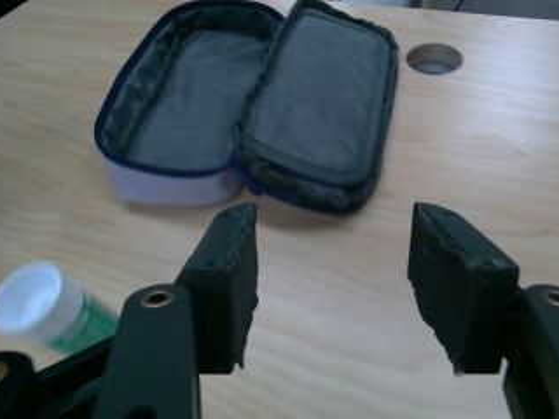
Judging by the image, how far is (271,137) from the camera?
0.826 feet

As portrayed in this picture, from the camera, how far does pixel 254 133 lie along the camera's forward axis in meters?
0.251

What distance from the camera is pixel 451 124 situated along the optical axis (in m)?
0.284

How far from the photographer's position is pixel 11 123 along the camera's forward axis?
1.240 feet

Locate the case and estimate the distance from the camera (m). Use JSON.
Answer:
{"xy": [257, 105], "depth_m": 0.267}

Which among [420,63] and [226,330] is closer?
[226,330]

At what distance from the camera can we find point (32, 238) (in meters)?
0.286

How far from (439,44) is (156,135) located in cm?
27.1

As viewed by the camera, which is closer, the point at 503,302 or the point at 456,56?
the point at 503,302

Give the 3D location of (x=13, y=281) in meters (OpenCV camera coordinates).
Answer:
(-0.097, 0.026, 0.144)

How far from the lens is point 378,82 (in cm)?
29.9

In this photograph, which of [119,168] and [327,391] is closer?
[327,391]

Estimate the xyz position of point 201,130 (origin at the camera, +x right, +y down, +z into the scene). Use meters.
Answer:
(-0.062, -0.064, 0.308)

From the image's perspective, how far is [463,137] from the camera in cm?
27.5

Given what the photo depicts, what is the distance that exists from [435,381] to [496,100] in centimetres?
22.6

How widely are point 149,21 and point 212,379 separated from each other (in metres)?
0.420

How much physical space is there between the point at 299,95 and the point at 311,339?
0.170 m

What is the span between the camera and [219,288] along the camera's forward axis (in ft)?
0.234
